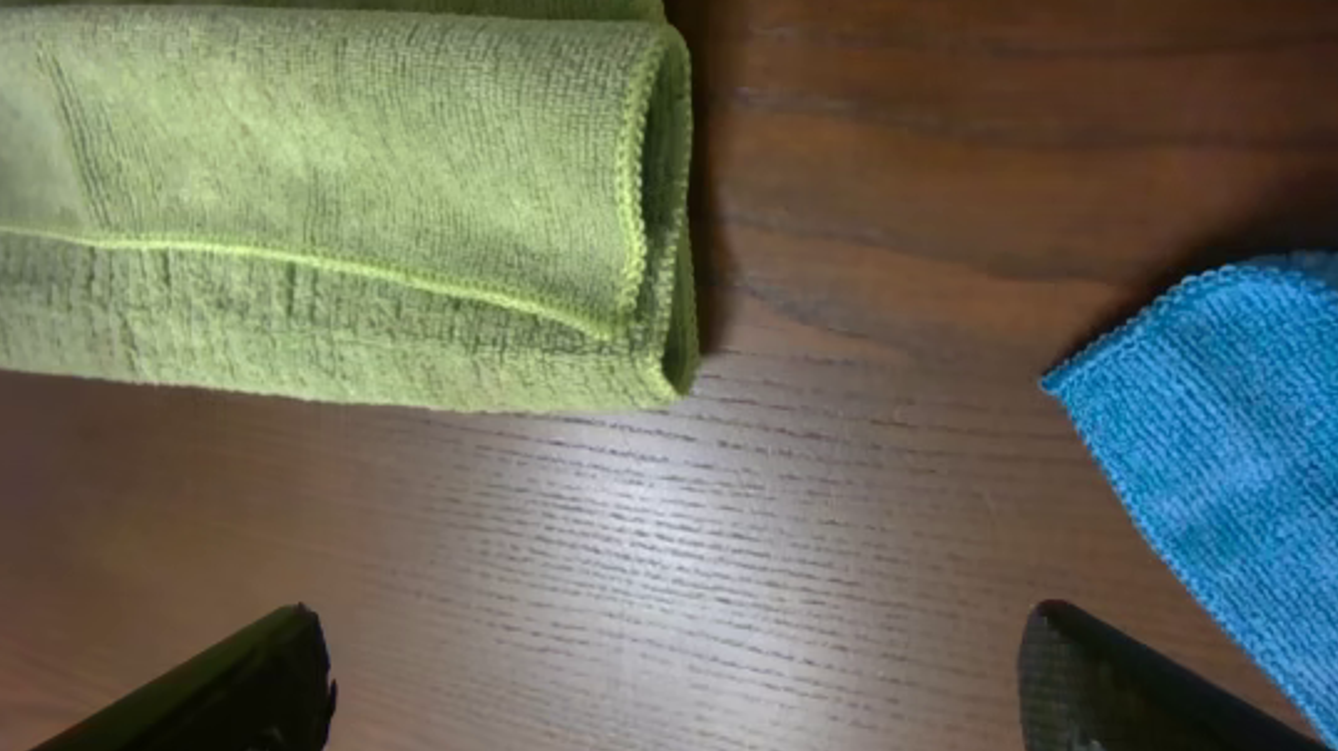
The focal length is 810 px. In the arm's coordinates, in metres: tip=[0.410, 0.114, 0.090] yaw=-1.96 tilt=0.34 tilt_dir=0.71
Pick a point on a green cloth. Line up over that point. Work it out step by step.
Green cloth: at (284, 160)
Going straight down, the gripper lands at: (796, 411)
Offset right in the picture ≈ -0.126 m
Offset up in the picture ≈ 0.055 m
Picture right, in the arm's axes = (cos(yaw), sin(yaw)) = (cos(-1.96), sin(-1.96)) = (-0.379, -0.925)
Picture up, in the arm's axes = (-sin(yaw), cos(yaw)) = (0.925, -0.379)
Move = offset right · picture right + offset up · picture up = -0.126 · (-0.379, -0.925) + 0.055 · (0.925, -0.379) = (0.099, 0.096) m
Target = tip + move = (0.410, 0.114) + (0.099, 0.096) = (0.509, 0.210) m
Distance to move = √(0.099² + 0.096²) = 0.138 m
Lined up to begin with (within 0.02 m)? 0.138 ≥ 0.02, so no
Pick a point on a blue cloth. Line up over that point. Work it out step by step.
Blue cloth: at (1262, 404)
Going straight down, the gripper lands at: (796, 411)
Offset right in the picture ≈ 0.088 m
Offset up in the picture ≈ 0.014 m
Picture right, in the arm's axes = (cos(yaw), sin(yaw)) = (cos(-1.96), sin(-1.96)) = (-0.379, -0.925)
Picture up, in the arm's axes = (-sin(yaw), cos(yaw)) = (0.925, -0.379)
Move = offset right · picture right + offset up · picture up = 0.088 · (-0.379, -0.925) + 0.014 · (0.925, -0.379) = (-0.020, -0.087) m
Target = tip + move = (0.410, 0.114) + (-0.020, -0.087) = (0.390, 0.027) m
Distance to move = √((-0.020)² + (-0.087)²) = 0.089 m
Lined up to begin with (within 0.02 m)? 0.089 ≥ 0.02, so no
